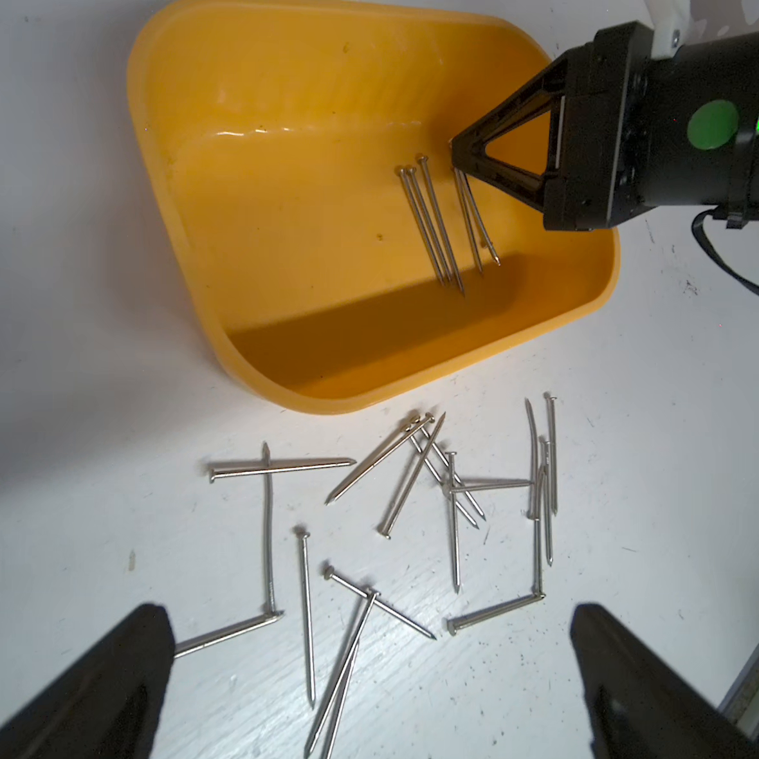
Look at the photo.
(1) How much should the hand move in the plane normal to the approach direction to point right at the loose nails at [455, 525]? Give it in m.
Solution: Move the gripper 0.05 metres to the right and 0.10 metres down.
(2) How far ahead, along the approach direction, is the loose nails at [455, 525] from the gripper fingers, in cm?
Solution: The loose nails at [455, 525] is 12 centimetres ahead.
